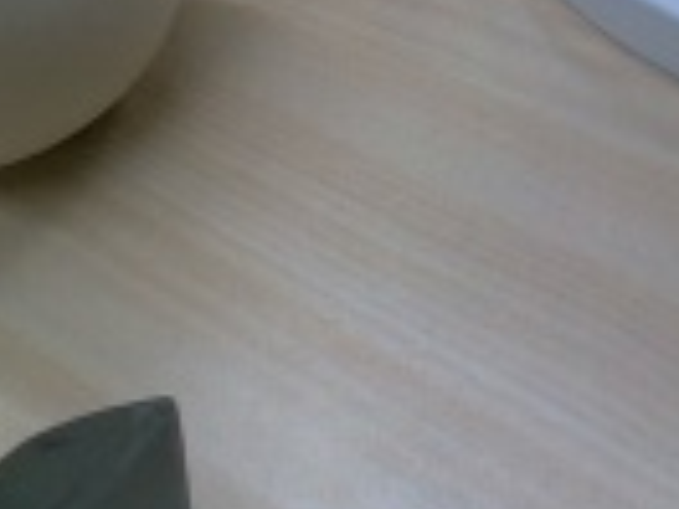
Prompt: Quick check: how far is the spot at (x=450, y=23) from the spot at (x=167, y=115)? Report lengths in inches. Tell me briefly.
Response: About 2.1 inches.

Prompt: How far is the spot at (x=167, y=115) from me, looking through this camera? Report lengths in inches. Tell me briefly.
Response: Estimated at 8.5 inches.

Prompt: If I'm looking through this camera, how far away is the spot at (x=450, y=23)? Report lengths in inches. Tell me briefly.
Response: That's 8.4 inches.

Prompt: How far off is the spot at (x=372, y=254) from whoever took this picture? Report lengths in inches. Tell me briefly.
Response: Maybe 7.2 inches.

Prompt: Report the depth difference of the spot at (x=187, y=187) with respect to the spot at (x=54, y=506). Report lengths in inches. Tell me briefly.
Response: The spot at (x=187, y=187) is 4.8 inches farther back.

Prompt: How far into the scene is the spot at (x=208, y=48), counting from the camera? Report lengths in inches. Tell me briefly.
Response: Roughly 8.8 inches.

